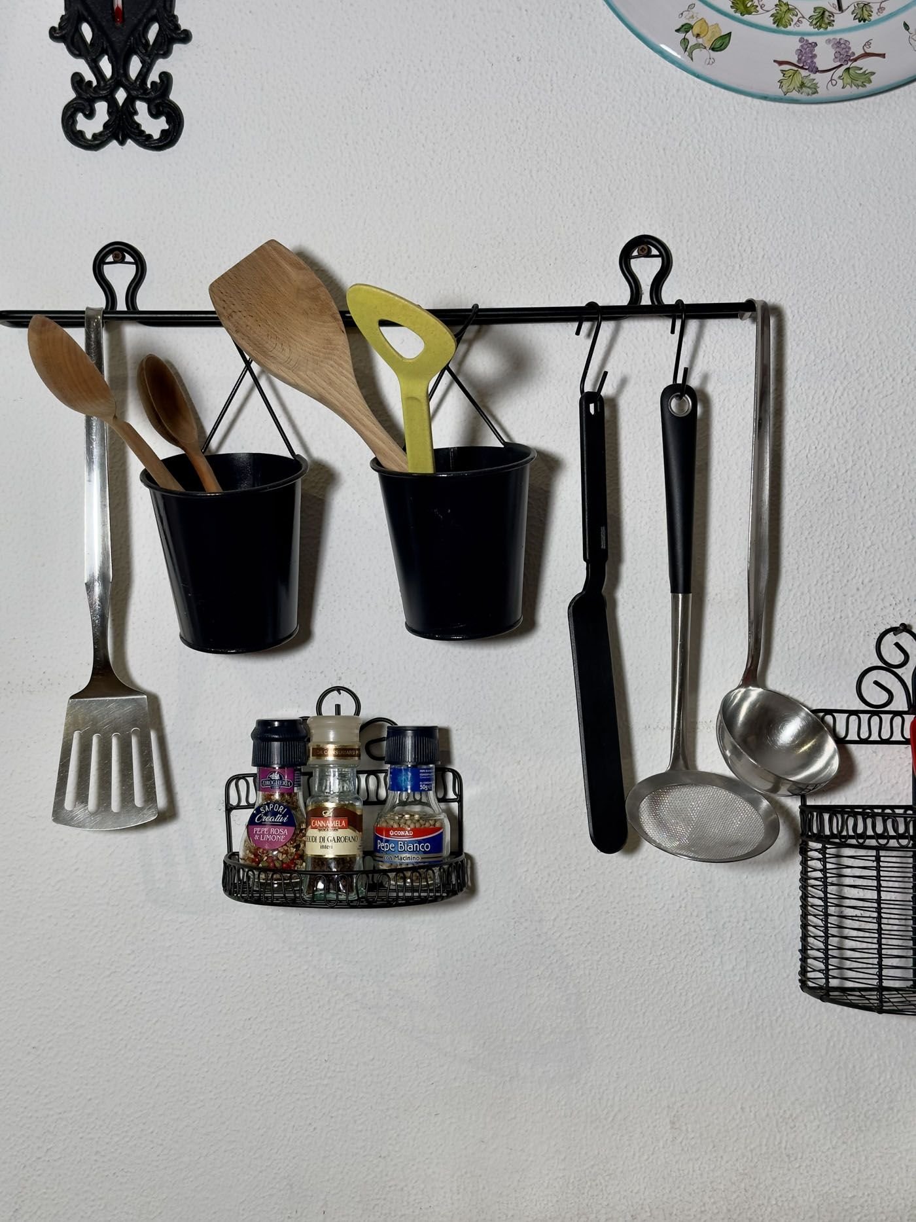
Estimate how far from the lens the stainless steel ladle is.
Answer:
38.5 inches
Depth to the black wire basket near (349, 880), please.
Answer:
35.6 inches
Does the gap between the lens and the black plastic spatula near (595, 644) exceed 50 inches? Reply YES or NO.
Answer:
NO
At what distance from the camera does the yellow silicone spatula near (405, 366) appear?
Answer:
35.1 inches
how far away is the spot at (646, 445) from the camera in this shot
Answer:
39.3 inches
